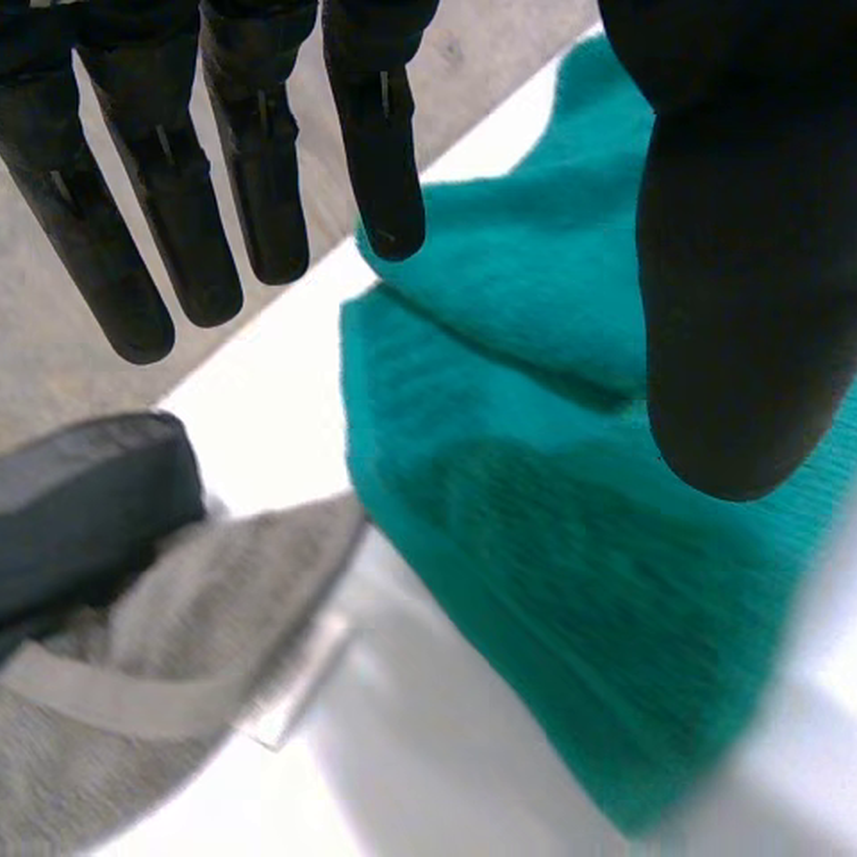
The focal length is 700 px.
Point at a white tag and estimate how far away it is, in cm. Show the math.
Location: (270, 718)
Endpoints: (255, 739), (338, 612)
Size in the image = sqrt((338 - 255)**2 + (739 - 612)**2) = 152 px
Real size ~ 4.6 cm
Depth = focal length * real size / size in the image = 700 * 4.6 / 152 = 21.2 cm
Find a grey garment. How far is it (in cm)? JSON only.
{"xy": [99, 718], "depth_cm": 22.6}
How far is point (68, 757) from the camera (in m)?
0.22
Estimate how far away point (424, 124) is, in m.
0.71
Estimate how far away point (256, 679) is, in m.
0.22
